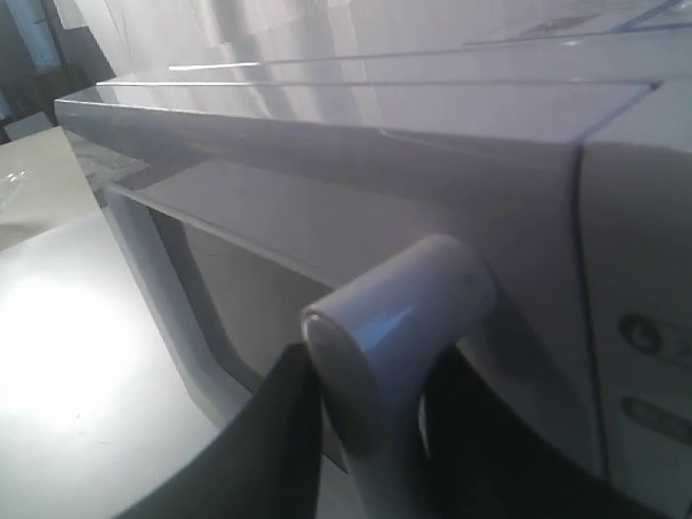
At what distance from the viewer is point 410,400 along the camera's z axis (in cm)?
9.9

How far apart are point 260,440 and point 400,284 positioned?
0.119 ft

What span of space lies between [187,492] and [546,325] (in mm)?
64

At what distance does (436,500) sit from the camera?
0.335ft

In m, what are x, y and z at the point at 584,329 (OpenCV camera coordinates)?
(0.039, 0.011, 0.098)

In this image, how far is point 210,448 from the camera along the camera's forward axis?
0.08m

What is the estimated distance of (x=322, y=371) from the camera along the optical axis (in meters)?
0.10

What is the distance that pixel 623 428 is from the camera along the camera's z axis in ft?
0.33

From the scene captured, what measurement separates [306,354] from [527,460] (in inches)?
1.74

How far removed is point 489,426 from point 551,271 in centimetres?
2.8

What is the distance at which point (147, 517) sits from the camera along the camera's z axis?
6.4cm

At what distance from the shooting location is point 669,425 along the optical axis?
0.305 ft

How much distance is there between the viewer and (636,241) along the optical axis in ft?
0.27

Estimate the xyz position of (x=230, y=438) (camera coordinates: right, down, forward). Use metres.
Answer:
(-0.016, 0.024, 0.083)

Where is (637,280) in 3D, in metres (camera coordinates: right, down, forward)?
(0.042, 0.003, 0.086)

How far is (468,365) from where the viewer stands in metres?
0.11

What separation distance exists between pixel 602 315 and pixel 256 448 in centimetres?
5.6
